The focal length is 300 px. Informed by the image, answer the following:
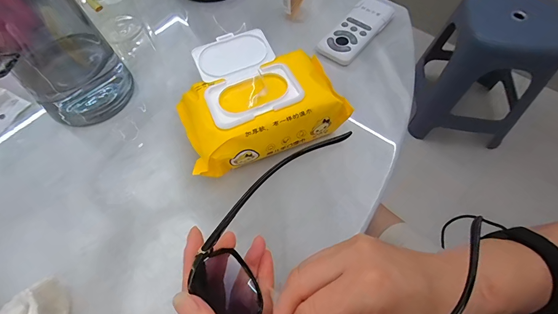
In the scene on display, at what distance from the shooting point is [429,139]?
1344 millimetres

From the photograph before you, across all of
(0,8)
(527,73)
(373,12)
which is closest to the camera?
(0,8)

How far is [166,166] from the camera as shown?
13.87 inches

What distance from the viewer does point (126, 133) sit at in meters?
0.377

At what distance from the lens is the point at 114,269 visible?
11.83 inches

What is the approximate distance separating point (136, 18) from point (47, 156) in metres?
0.247

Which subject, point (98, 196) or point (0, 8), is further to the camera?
point (98, 196)

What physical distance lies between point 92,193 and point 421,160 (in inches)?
54.92

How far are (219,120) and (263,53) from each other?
102mm

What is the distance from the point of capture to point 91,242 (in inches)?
12.33

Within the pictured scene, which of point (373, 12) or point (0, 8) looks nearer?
point (0, 8)

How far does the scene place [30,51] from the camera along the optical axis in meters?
0.301

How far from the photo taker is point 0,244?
0.318 metres

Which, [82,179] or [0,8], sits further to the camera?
[82,179]

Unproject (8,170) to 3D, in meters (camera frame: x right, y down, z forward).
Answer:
(-0.305, 0.015, 0.353)

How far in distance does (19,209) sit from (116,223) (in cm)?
10.9

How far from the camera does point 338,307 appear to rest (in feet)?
0.583

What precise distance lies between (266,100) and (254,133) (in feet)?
0.122

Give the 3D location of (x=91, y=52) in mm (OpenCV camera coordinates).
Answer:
(-209, -117, 342)

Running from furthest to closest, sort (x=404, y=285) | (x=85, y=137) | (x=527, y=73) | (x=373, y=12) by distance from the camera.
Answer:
(x=527, y=73) > (x=373, y=12) > (x=85, y=137) > (x=404, y=285)

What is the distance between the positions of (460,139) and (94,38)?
1403mm

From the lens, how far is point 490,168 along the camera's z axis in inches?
54.96

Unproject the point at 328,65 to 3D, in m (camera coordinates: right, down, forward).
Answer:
(0.070, -0.129, 0.422)
